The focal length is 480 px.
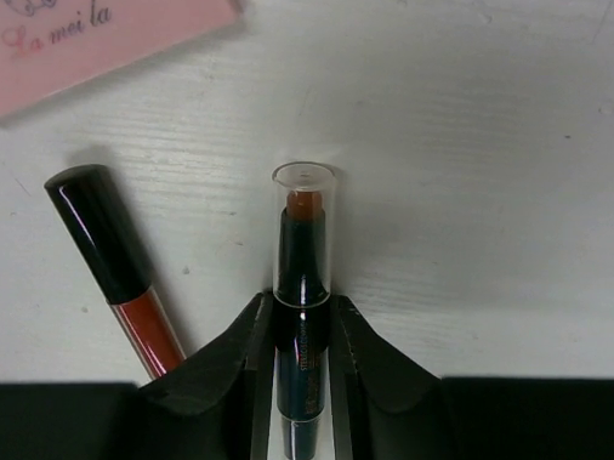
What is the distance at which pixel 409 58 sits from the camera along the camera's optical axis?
0.11m

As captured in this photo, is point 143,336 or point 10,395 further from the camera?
point 143,336

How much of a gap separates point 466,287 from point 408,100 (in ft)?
0.20

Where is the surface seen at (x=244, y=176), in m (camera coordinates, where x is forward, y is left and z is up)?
(0.127, 0.017, 0.014)

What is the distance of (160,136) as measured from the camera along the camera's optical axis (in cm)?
12.2

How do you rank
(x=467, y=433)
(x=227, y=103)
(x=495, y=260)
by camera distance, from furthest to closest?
(x=495, y=260) > (x=227, y=103) > (x=467, y=433)

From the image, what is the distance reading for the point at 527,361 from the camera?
0.522ft

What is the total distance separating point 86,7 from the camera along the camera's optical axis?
0.326 feet

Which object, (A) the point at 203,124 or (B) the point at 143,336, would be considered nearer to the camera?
(A) the point at 203,124

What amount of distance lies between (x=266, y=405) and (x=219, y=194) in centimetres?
5.6

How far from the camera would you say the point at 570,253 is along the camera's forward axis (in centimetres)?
13.7

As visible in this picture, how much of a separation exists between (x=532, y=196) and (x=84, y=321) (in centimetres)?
14.2

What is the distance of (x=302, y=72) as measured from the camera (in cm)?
11.3

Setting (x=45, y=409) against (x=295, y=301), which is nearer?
(x=45, y=409)

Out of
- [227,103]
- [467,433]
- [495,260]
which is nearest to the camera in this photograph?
[467,433]

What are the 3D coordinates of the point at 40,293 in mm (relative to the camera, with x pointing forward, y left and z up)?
(150, 85, -20)

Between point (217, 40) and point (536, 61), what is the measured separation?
7.3cm

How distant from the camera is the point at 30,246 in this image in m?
0.14

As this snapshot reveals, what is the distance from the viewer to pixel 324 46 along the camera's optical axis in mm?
110

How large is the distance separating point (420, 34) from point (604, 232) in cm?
7.7

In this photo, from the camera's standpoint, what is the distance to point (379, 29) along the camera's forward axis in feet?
0.35

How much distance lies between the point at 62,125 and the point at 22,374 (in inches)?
4.00

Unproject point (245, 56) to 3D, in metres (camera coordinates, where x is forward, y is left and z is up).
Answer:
(0.111, 0.014, 0.040)
